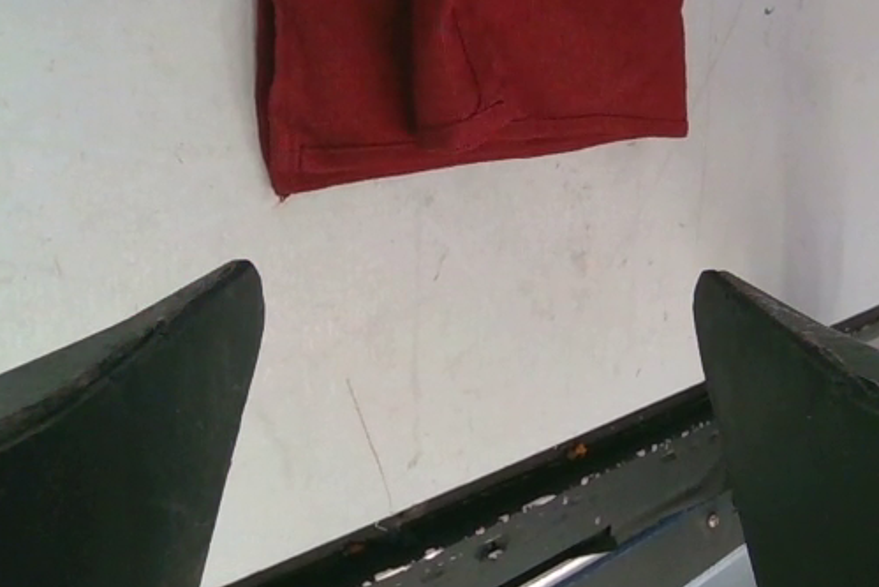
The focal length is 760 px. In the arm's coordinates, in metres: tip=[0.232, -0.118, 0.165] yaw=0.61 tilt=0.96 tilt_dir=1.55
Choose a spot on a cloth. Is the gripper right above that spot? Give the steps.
Cloth: at (469, 41)
Where the gripper would land: (186, 191)
Error right in the picture ≈ 0.128 m
Error up in the picture ≈ 0.056 m
Picture right, in the arm's axes = (cos(yaw), sin(yaw)) = (cos(0.61), sin(0.61)) = (0.820, 0.573)
Picture up, in the arm's axes = (-sin(yaw), cos(yaw)) = (-0.573, 0.820)
Move = error right · picture right + error up · picture up = 0.128 · (0.820, 0.573) + 0.056 · (-0.573, 0.820) = (0.073, 0.119) m
Goal = tip + move = (0.232, -0.118) + (0.073, 0.119) = (0.305, 0.001) m
Length of the move = √(0.073² + 0.119²) = 0.140 m
Lined up (within 0.02 m)? 0.140 ≥ 0.02, so no
